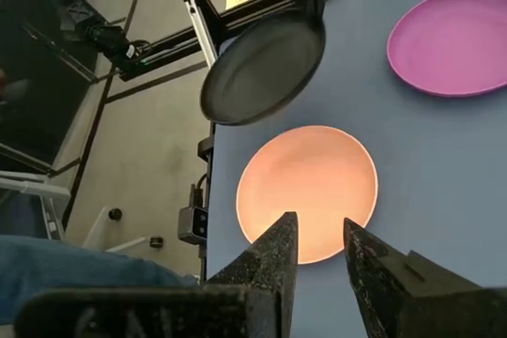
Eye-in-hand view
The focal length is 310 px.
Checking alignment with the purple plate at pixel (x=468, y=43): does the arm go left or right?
Right

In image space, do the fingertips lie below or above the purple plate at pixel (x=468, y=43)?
Below

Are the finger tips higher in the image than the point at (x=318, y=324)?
Yes

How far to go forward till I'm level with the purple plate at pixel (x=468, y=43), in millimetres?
363 millimetres

